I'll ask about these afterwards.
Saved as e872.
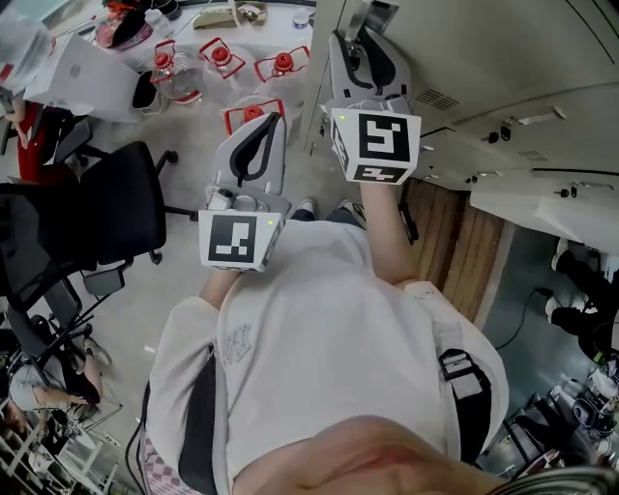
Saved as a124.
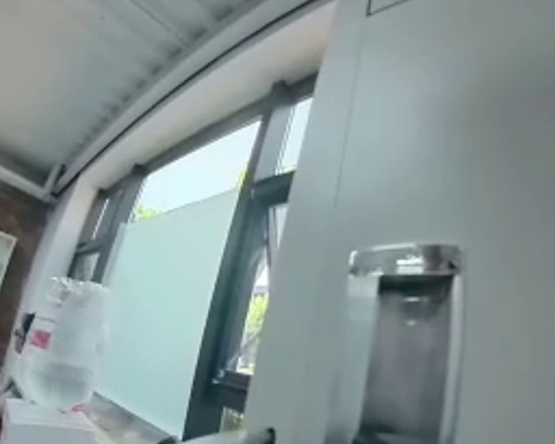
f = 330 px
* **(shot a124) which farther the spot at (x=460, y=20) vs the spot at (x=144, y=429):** spot at (x=144, y=429)
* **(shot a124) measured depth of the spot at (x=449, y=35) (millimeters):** 144
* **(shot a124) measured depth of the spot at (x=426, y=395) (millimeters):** 94
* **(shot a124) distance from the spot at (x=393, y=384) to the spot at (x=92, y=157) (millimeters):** 3551
